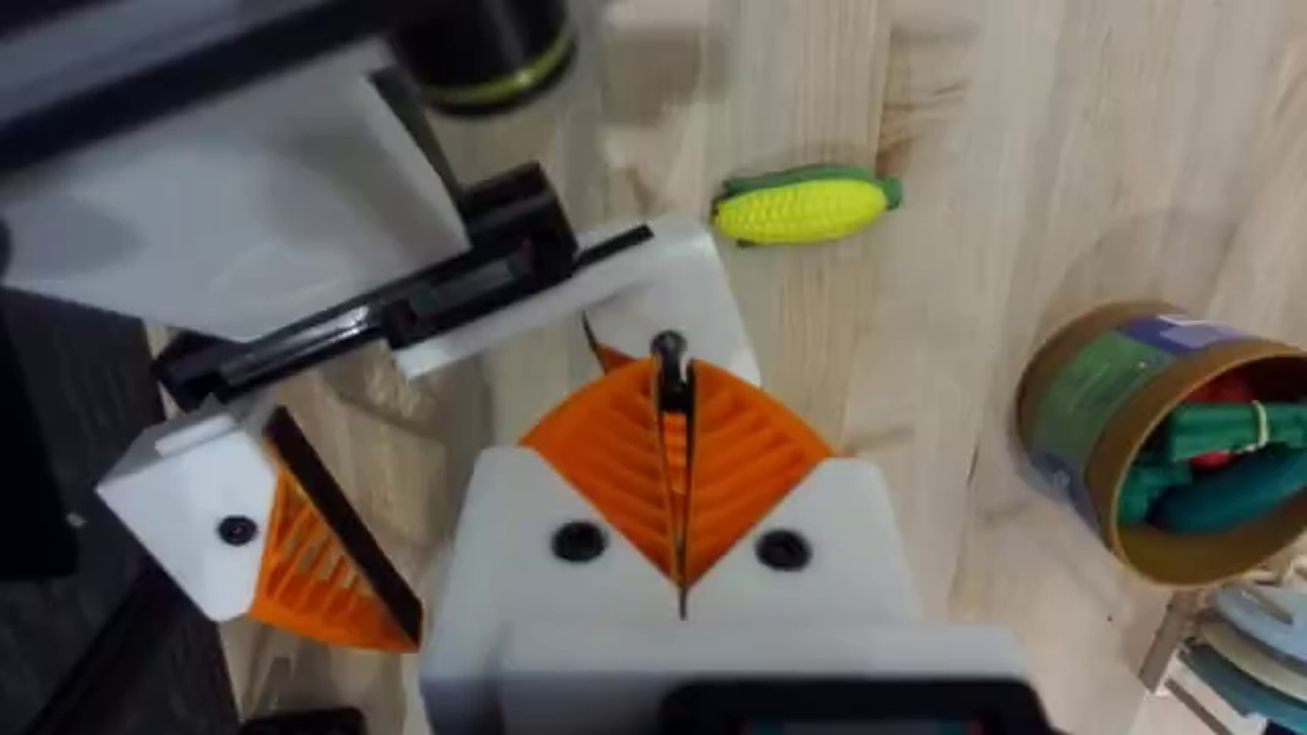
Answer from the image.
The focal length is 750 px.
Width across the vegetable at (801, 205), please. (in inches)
1.5 inches.

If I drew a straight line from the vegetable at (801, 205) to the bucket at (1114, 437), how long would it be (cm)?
19.5 centimeters.

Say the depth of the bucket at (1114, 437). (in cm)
37.2 centimeters.

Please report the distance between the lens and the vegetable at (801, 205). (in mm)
358 millimeters.

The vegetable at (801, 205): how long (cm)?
9.6 centimeters.

